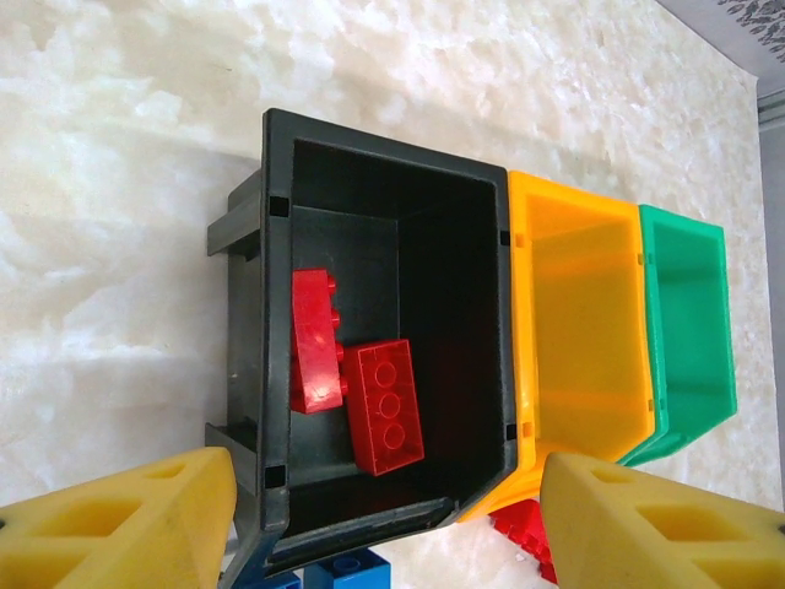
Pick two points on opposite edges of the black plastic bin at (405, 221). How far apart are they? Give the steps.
Actual size: about 17.8 cm
Edges: (350, 129), (365, 544)
Size in the image = sqrt((365 - 350)^2 + (544 - 129)^2) = 415 px
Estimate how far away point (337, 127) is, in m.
0.182
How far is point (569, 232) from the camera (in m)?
0.314
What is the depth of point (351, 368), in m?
0.248
